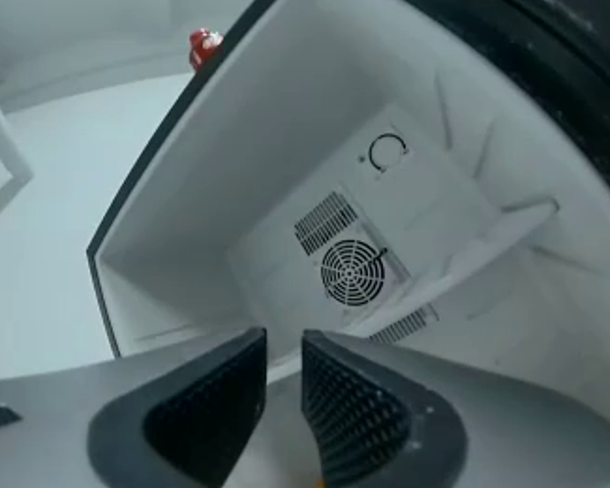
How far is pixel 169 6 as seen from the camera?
1440 mm

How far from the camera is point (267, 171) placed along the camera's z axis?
1.028 ft

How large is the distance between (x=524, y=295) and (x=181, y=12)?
8.012ft

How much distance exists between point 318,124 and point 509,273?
0.825 feet

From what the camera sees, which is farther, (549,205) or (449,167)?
(449,167)

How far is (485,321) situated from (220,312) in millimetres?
320

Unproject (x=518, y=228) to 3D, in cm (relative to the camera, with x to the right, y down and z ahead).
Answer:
(10.8, -0.5, 12.7)

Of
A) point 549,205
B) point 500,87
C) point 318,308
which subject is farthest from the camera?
point 318,308

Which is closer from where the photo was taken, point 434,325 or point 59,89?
point 434,325

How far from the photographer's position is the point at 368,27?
15.1cm

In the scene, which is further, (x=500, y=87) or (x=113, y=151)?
(x=113, y=151)

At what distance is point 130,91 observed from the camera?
122.8cm

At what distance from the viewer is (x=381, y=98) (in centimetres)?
29.4

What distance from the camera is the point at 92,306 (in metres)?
0.761

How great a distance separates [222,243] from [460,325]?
0.326 m

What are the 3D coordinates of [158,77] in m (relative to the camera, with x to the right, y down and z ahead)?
(-0.847, -0.941, 1.332)

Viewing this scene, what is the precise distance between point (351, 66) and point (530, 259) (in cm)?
25.7

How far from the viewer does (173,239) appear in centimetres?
33.0

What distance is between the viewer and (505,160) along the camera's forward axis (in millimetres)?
143

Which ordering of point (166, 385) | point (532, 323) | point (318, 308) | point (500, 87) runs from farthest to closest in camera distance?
1. point (318, 308)
2. point (532, 323)
3. point (500, 87)
4. point (166, 385)

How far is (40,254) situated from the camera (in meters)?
0.761

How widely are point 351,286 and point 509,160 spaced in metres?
0.231

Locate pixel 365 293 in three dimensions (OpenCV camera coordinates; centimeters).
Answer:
(7.0, 5.9, 33.2)
